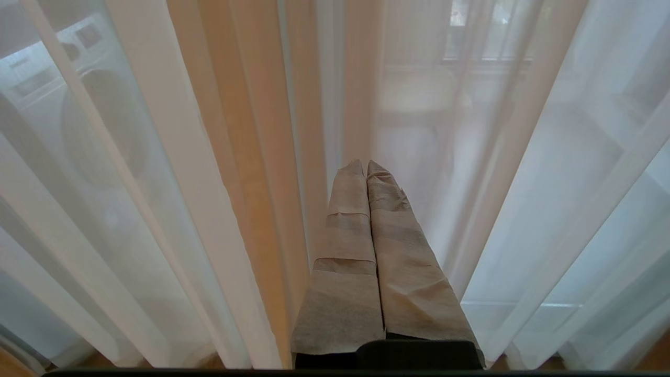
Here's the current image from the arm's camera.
Pixel (338, 155) has a depth from the camera of 64 cm.
The distance between the lens and pixel (335, 147) is 62 cm.
The real-world distance between pixel (335, 147) and pixel (338, 155) is approximately 2 cm.
